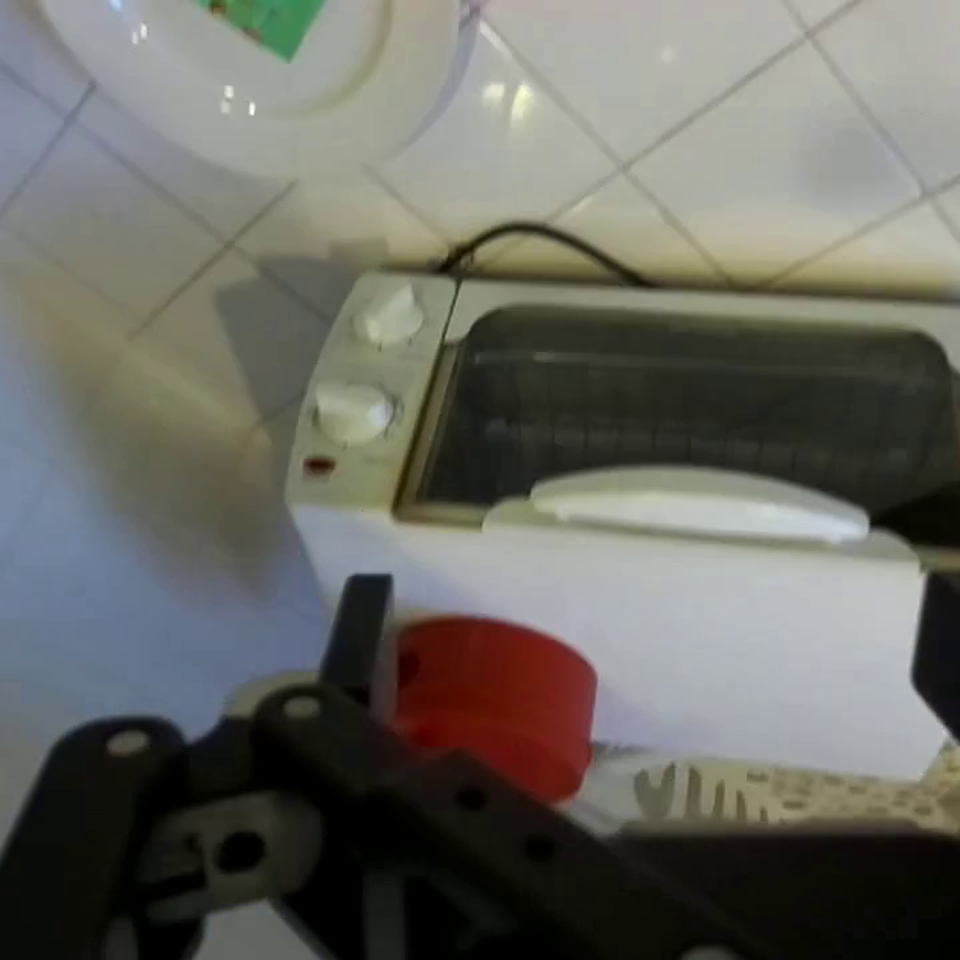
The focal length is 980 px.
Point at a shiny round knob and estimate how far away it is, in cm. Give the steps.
Pixel: (354, 404)
Opposite edges: (315, 414), (394, 414)
Size in pixels = 394 − 315 = 79 px
Physical size ≈ 3.9 cm
Distance from the camera = focal length × physical size ÷ size in pixels = 980 × 3.9 ÷ 79 = 48.4 cm
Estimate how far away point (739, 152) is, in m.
0.496
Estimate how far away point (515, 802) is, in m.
0.092
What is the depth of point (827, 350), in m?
0.510
